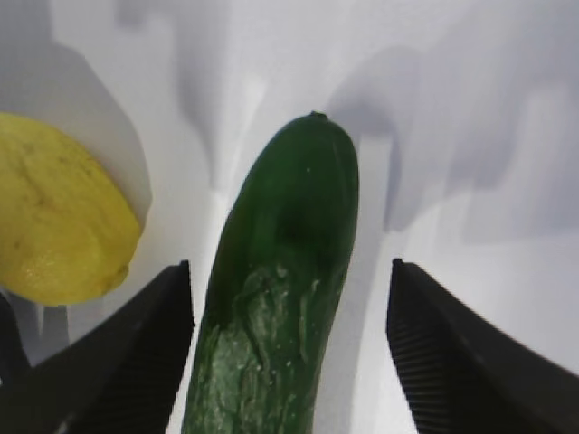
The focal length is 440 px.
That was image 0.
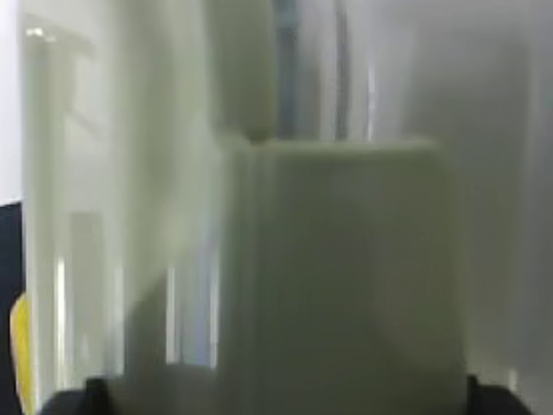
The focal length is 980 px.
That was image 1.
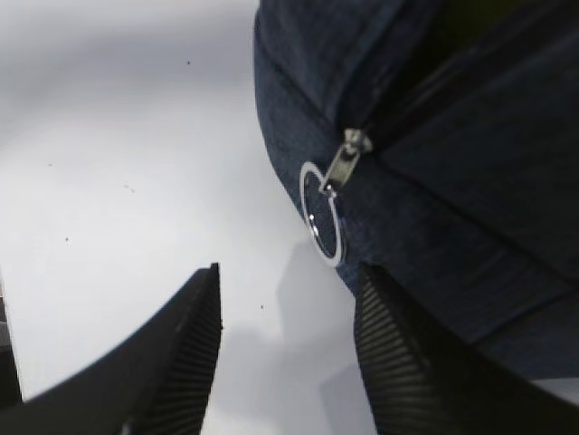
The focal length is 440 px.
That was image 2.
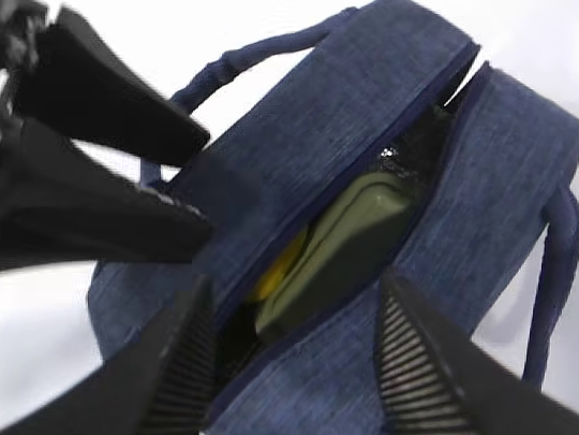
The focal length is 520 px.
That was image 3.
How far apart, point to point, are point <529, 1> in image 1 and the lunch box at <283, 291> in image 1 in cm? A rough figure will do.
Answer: about 7cm
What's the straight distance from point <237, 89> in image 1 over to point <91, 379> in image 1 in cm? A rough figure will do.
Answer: about 4cm
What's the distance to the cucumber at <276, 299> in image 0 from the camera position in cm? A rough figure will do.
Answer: about 13cm
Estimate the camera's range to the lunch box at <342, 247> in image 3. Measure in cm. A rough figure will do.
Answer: about 31cm
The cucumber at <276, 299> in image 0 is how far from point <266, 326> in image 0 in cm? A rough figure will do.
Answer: about 1cm
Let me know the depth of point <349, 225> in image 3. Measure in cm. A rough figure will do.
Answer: about 32cm
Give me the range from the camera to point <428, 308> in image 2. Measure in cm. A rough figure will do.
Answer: about 13cm
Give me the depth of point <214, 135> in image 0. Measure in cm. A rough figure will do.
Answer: about 16cm
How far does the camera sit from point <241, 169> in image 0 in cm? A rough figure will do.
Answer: about 16cm
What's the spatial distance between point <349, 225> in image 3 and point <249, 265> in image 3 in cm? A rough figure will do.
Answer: about 12cm
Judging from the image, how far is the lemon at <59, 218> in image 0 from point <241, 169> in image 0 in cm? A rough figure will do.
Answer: about 6cm
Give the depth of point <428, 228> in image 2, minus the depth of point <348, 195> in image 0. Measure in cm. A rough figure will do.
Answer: -3cm
